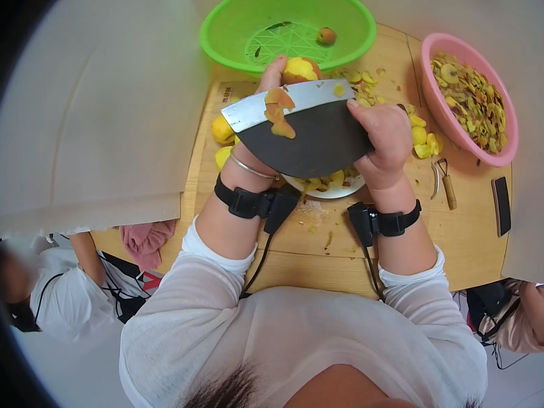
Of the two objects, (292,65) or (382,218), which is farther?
(382,218)

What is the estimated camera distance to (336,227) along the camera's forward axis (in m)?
0.339

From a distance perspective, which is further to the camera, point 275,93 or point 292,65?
point 292,65

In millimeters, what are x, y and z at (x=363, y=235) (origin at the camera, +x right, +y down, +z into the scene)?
(140, 50, 299)

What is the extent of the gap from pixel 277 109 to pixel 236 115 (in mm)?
36

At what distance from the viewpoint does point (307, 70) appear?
0.603 feet

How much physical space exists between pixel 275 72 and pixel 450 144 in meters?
0.415

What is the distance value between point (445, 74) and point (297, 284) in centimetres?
55.0

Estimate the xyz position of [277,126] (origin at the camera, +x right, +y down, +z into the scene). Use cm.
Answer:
(0.3, -6.5, 16.6)

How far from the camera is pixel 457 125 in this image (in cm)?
24.1

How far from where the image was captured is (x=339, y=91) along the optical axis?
19.6 cm

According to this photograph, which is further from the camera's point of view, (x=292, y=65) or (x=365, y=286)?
(x=365, y=286)

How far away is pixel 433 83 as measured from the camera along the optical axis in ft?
0.805

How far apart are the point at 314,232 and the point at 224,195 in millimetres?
168

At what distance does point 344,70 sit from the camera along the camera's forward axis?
35.8cm

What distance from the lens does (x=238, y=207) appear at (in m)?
0.254

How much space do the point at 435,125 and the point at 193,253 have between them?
0.520m

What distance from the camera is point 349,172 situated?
0.325 metres

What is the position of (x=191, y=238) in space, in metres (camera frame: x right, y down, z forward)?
(-0.116, 0.048, 0.281)

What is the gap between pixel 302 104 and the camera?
0.177m

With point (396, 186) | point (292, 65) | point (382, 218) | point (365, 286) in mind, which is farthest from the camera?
point (365, 286)

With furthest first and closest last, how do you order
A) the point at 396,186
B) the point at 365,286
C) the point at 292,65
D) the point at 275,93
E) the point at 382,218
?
the point at 365,286, the point at 382,218, the point at 396,186, the point at 292,65, the point at 275,93

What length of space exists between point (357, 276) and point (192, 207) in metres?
0.337
